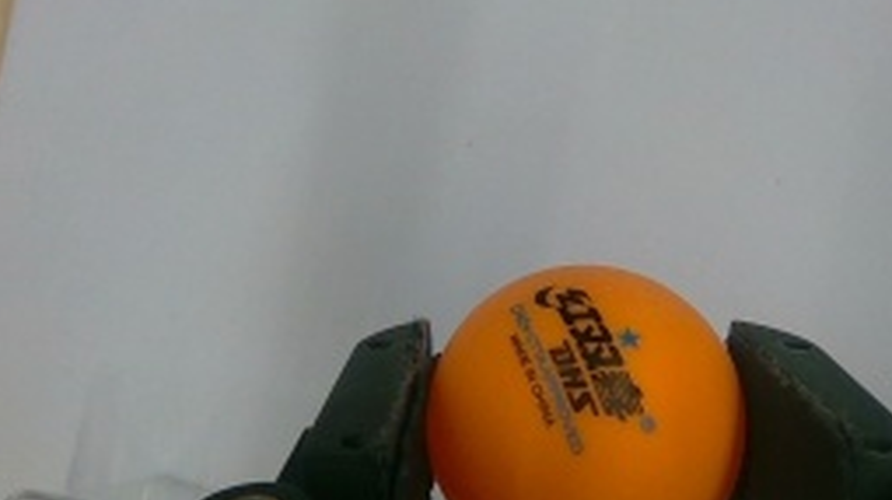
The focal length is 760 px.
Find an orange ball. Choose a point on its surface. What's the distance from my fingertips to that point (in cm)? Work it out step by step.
Where the fingertips would meet: at (579, 386), depth: about 11.4 cm
Orange ball: at (582, 403), depth: about 6.9 cm
Forward = object depth - fingertip depth = 6.9 - 11.4 = -4.5 cm
Right of the fingertips: about -0.3 cm
Down from the fingertips: about -0.1 cm
Total distance = sqrt(forward^2 + right^2 + down^2) = sqrt((-4.5)^2 + (-0.3)^2 + (-0.1)^2) = 4.5 cm
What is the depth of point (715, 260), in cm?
30.2
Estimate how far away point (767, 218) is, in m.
0.30
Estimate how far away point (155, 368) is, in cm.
34.8
